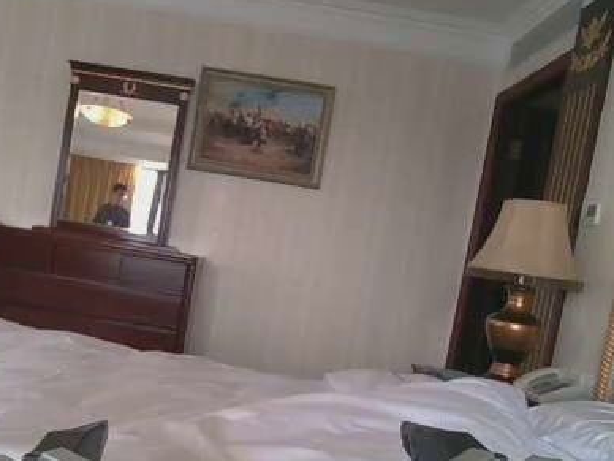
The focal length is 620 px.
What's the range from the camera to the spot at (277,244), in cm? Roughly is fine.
~377 centimetres.

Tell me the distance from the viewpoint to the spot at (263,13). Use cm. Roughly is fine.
~381 centimetres.

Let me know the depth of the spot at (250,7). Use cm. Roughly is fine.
~380 centimetres.

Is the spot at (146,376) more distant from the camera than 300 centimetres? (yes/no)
No.

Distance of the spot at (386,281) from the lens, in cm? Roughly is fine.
~384 centimetres.

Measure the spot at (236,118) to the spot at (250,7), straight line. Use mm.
~661 millimetres.

